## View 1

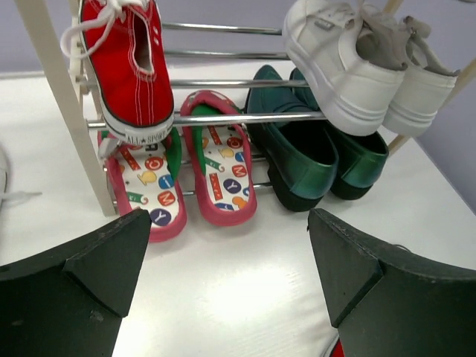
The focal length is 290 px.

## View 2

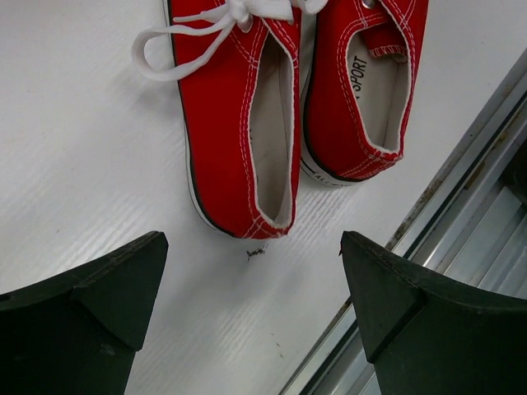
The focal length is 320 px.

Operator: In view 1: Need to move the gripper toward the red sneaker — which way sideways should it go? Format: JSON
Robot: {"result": "left"}
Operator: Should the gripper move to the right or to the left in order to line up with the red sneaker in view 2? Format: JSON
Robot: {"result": "right"}
